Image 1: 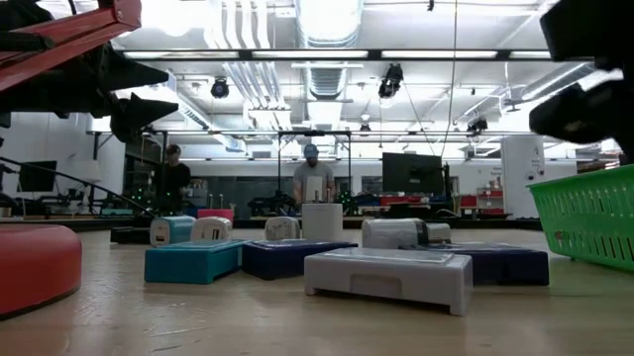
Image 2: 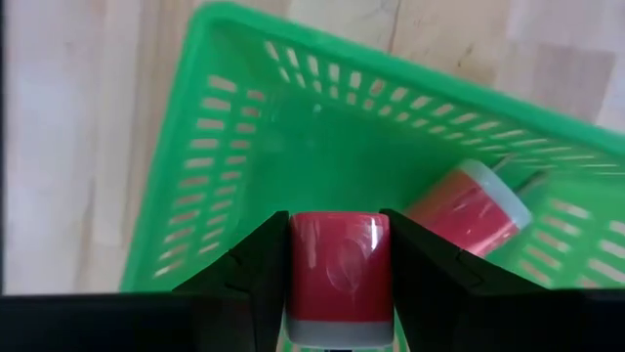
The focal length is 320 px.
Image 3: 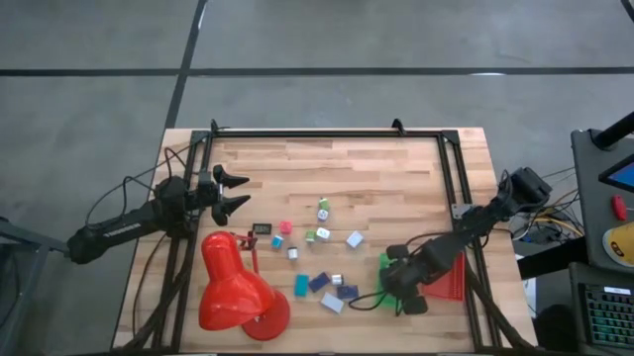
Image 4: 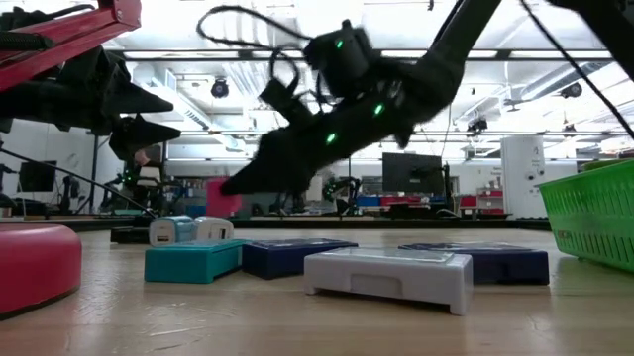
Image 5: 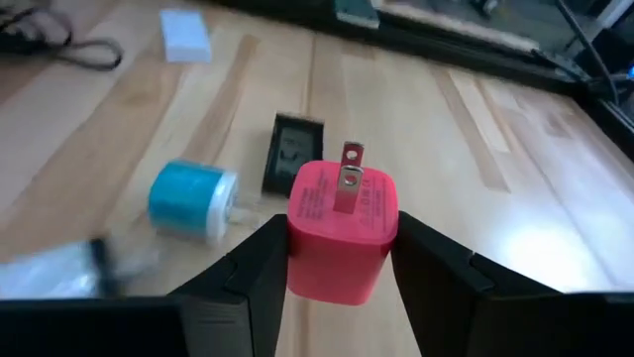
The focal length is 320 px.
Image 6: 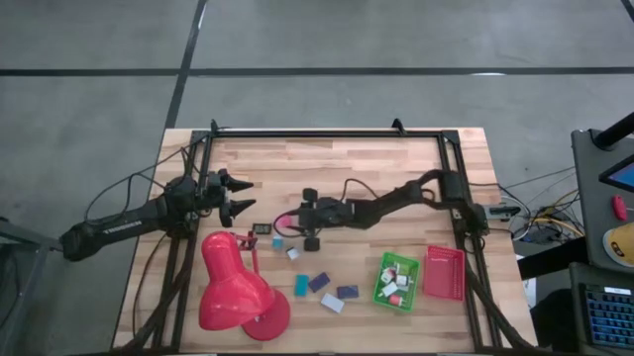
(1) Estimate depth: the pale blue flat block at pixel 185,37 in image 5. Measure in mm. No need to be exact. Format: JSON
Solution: {"answer_mm": 261}
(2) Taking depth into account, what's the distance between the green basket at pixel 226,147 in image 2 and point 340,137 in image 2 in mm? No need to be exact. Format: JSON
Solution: {"answer_mm": 50}
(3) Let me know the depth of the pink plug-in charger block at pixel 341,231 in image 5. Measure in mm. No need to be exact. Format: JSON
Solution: {"answer_mm": 92}
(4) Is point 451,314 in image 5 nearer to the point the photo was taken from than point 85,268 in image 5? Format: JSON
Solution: {"answer": true}
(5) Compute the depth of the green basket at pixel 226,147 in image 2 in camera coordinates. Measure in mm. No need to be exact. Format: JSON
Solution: {"answer_mm": 130}
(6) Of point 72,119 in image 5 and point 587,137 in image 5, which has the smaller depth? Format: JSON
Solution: {"answer": "point 72,119 in image 5"}
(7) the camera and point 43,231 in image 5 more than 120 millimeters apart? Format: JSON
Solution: {"answer": true}
